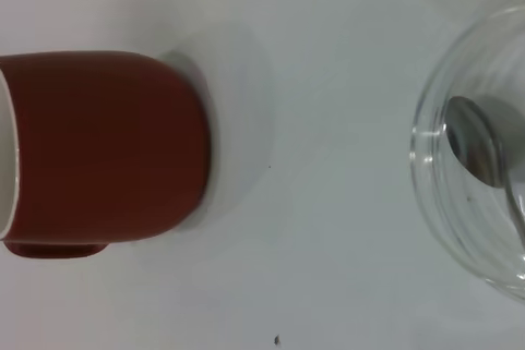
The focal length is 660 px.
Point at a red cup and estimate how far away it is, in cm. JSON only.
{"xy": [105, 144], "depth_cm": 28.6}
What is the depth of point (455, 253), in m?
0.212
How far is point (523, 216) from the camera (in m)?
0.191
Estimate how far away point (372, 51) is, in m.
0.233
